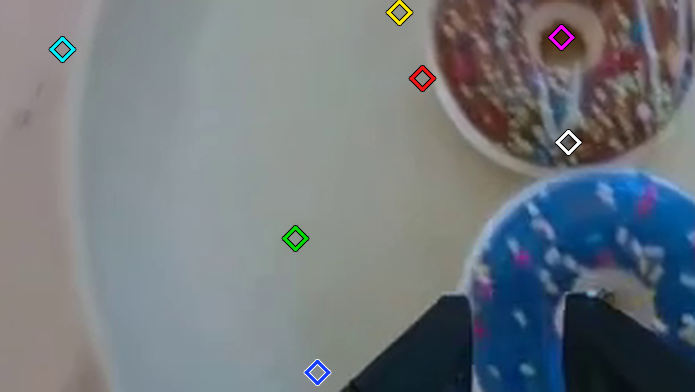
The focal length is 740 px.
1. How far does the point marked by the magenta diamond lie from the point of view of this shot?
123 millimetres
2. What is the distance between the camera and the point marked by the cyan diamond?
183 millimetres
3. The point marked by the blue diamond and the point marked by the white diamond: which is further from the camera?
the point marked by the blue diamond
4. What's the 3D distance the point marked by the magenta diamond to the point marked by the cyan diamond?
120 millimetres
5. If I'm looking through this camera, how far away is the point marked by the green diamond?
161 millimetres
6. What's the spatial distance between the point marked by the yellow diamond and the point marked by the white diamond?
69 millimetres
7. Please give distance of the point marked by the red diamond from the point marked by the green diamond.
46 millimetres
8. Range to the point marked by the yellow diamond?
173 millimetres
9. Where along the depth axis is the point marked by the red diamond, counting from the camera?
167 millimetres
